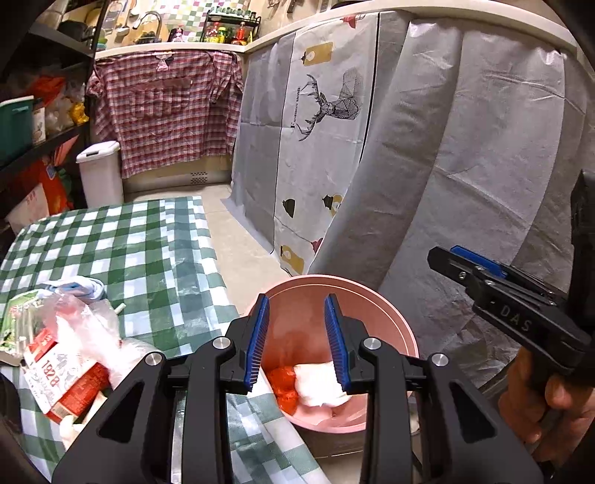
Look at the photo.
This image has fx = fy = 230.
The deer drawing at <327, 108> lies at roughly 466 millimeters from the camera.
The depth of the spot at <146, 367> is 52 millimeters.
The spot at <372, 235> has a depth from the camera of 408 millimeters.
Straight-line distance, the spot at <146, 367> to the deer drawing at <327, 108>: 555 millimeters.
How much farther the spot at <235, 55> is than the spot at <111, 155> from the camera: 174 millimeters.
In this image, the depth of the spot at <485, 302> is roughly 87 millimeters.
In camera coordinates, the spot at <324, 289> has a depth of 378 millimeters.
